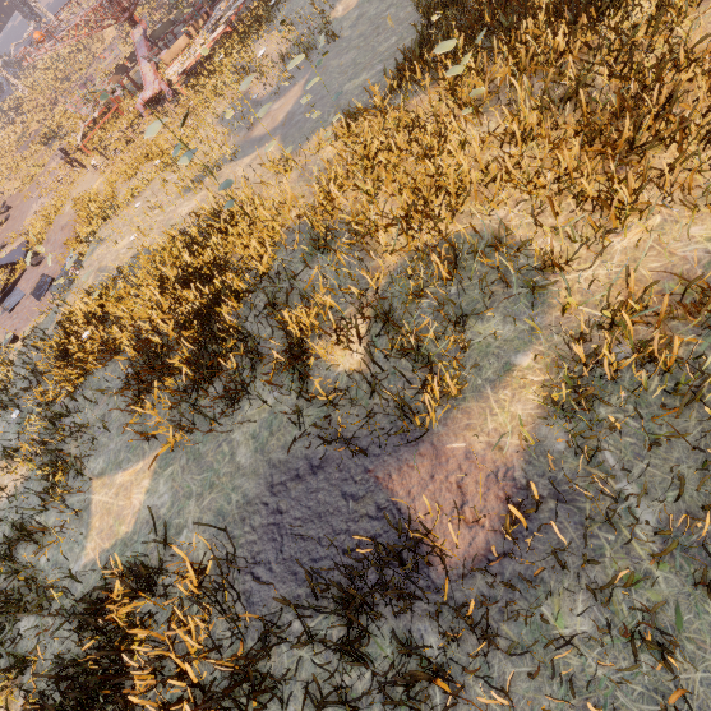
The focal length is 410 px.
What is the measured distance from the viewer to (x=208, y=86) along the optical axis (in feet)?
48.0

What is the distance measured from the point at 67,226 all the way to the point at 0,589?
49.1 ft

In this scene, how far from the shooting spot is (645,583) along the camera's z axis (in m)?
2.89

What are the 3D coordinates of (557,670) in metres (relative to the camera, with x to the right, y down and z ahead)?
(1.41, 2.19, 2.89)

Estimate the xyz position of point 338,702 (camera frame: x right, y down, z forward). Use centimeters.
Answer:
(-13, 269, 323)

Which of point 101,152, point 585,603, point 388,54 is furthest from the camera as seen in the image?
point 101,152

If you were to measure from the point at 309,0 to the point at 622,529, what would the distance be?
54.3ft

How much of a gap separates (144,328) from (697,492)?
8.00 meters

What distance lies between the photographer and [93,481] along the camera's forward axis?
6317 mm

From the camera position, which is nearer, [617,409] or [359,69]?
[617,409]

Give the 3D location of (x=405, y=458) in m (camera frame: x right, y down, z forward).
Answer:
(0.51, 1.06, 4.21)

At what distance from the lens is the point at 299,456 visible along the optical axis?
4819 millimetres

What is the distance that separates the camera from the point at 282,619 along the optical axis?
3.99 m

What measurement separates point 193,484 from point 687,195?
6419 mm

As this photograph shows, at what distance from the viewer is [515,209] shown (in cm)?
488

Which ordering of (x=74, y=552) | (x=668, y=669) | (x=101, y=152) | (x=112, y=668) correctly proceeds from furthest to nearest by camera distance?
(x=101, y=152), (x=74, y=552), (x=112, y=668), (x=668, y=669)

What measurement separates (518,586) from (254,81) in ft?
50.2

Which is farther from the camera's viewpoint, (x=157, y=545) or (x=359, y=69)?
(x=359, y=69)

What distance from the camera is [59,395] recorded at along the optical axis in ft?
26.6

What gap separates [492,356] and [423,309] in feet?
3.50

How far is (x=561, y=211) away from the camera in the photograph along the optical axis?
4.54 meters

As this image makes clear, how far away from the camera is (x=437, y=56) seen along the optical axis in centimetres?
681

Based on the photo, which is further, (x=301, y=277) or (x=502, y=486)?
(x=301, y=277)
